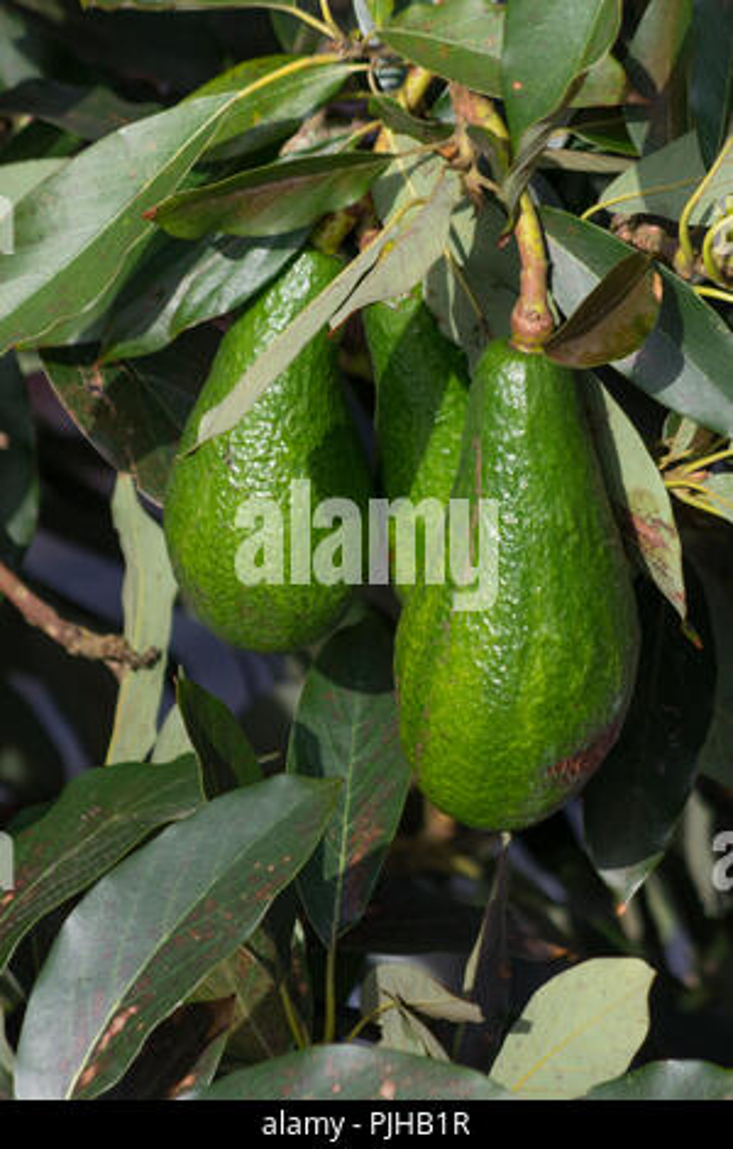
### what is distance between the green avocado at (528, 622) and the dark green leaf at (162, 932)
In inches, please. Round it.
5 inches

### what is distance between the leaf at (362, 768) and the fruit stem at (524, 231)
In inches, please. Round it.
8 inches

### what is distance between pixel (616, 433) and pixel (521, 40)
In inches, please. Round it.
4 inches

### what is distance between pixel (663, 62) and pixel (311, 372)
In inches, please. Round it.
5 inches

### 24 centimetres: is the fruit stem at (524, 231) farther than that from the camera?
yes

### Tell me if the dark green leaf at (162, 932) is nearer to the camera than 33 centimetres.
no

